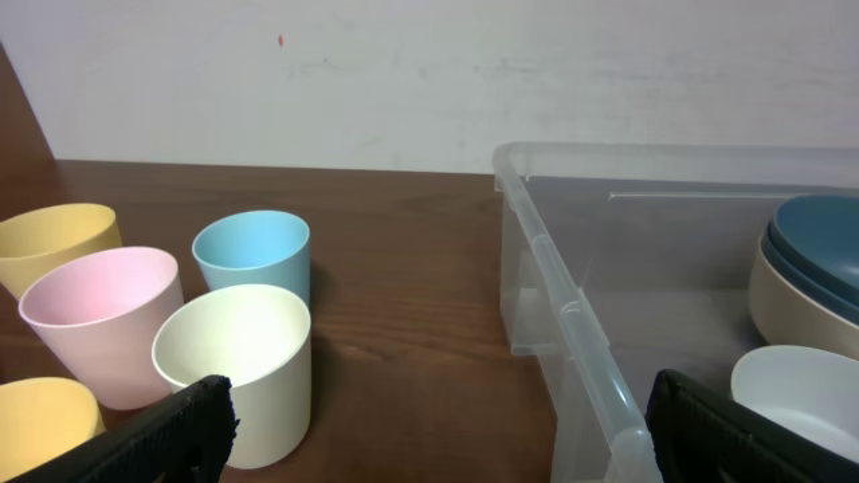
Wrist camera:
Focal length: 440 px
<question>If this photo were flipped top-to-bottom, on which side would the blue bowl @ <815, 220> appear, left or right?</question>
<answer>right</answer>
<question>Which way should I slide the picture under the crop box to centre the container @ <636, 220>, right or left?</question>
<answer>left</answer>
